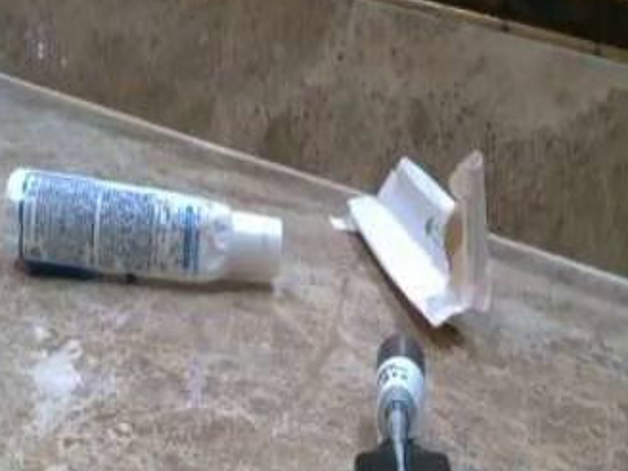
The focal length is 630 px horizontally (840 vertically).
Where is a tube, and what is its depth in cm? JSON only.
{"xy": [133, 226], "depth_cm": 32.1}
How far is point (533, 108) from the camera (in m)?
0.491
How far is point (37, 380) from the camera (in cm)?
25.4
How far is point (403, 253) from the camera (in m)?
0.387
